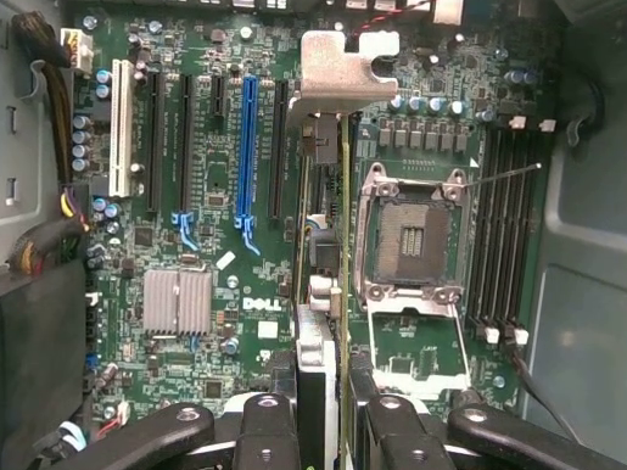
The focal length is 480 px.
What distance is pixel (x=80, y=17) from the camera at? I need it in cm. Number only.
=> 29.3
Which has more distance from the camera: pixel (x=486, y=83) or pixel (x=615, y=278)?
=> pixel (x=486, y=83)
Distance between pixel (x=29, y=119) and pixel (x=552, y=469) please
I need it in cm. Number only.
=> 29.2
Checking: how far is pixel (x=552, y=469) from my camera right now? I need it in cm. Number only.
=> 8.6
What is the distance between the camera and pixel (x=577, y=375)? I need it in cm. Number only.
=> 29.9
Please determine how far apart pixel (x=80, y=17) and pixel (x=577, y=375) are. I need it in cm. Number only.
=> 38.2
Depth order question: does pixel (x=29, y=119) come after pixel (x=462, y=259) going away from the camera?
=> No
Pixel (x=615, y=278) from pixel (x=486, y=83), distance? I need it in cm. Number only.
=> 14.5
